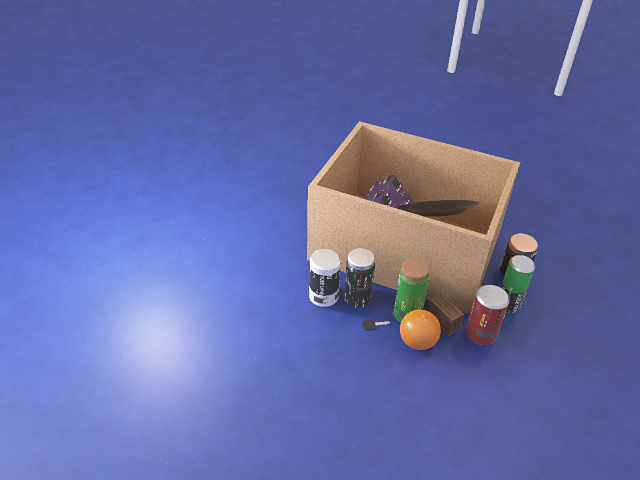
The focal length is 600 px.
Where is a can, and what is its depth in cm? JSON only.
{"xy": [517, 280], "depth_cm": 126.6}
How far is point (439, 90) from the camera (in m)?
2.09
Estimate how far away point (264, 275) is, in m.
1.41
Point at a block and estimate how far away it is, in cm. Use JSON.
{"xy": [446, 314], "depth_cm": 126.3}
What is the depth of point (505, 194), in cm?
129.7
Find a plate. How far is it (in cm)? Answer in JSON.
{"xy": [438, 205], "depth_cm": 146.8}
